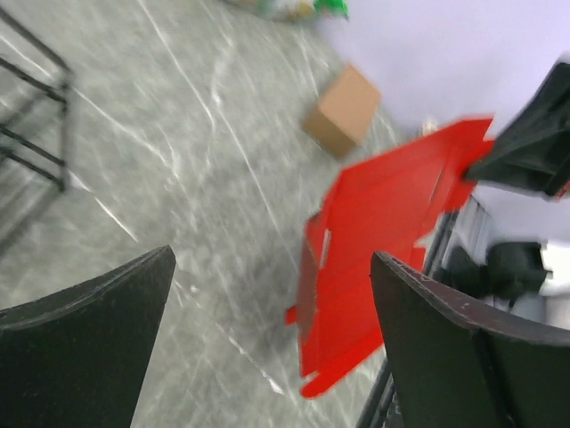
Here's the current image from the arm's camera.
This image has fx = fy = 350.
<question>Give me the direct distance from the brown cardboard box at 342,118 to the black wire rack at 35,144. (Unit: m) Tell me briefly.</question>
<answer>0.417 m</answer>
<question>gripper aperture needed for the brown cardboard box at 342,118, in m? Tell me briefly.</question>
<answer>Approximately 0.095 m.</answer>
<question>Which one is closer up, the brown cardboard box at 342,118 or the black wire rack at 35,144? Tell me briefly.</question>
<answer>The nearer one is the black wire rack.</answer>
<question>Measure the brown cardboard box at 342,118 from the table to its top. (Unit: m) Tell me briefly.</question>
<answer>Its top is 0.053 m up.</answer>
